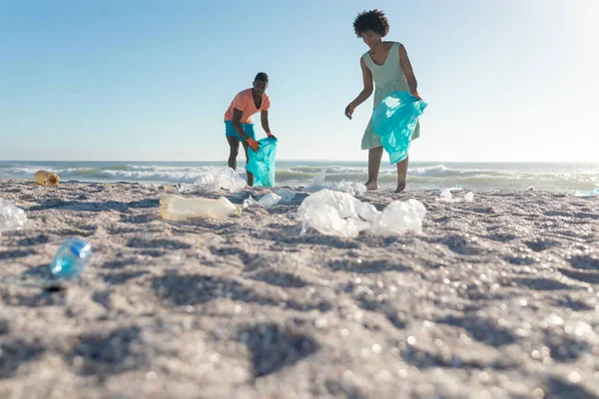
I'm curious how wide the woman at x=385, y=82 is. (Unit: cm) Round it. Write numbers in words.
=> fifty-one centimetres
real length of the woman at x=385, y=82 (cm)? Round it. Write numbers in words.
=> one hundred seventy-three centimetres
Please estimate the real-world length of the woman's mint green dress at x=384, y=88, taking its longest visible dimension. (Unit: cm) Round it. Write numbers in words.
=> one hundred one centimetres
